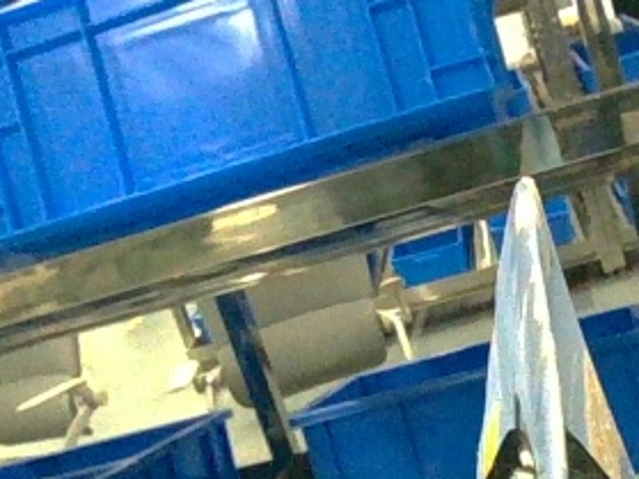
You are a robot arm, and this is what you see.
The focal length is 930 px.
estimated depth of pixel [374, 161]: 65.4 cm
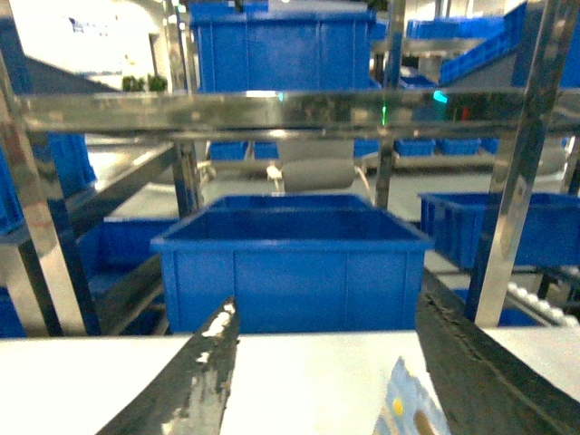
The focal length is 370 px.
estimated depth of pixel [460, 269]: 103.2 cm
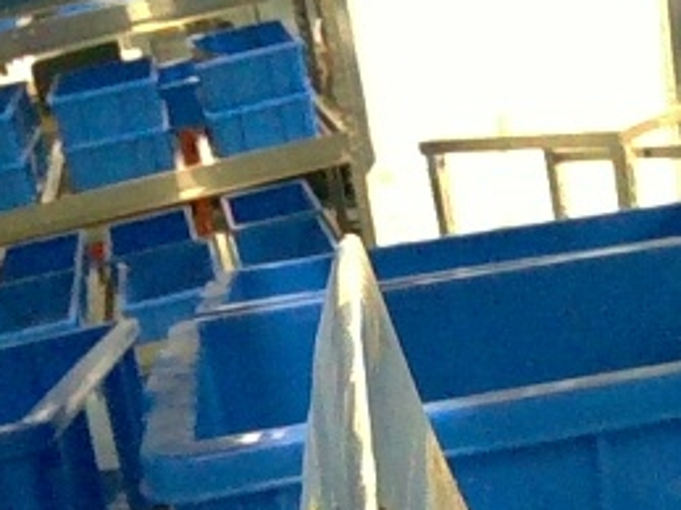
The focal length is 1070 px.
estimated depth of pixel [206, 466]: 31.1 cm
